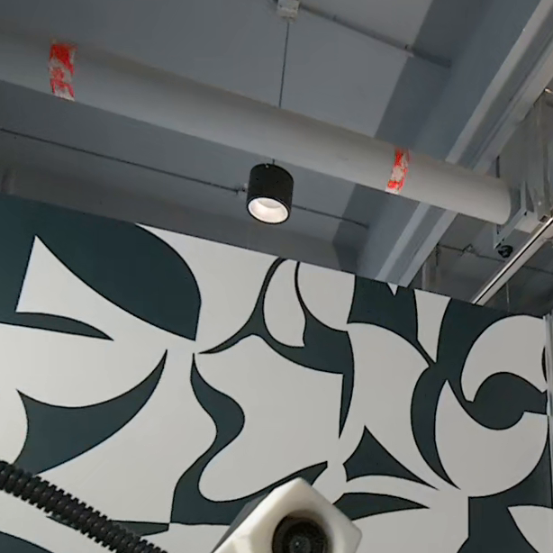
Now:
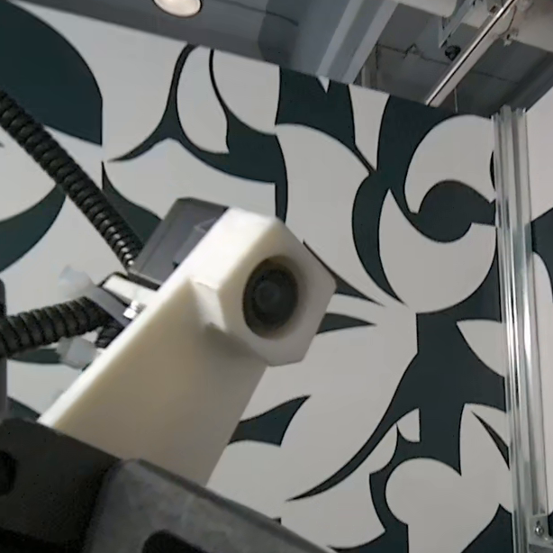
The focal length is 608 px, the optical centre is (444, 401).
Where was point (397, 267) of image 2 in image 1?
[451, 452]
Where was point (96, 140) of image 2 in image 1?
[191, 335]
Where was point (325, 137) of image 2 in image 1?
[390, 333]
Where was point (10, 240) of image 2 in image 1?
[103, 421]
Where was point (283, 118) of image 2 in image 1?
[354, 317]
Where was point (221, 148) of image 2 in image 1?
[298, 342]
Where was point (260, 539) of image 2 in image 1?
moved
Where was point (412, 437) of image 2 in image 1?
out of view
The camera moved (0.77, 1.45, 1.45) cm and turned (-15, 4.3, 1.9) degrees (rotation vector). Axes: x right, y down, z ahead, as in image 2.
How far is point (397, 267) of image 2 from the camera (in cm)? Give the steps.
In image 1: (451, 452)
Lens distortion: small, but non-square pixels can throw off triangulation
Depth ≈ 72.2 cm
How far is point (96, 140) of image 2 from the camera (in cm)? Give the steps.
In image 1: (191, 335)
Lens distortion: small, but non-square pixels can throw off triangulation
Depth ≈ 58.2 cm
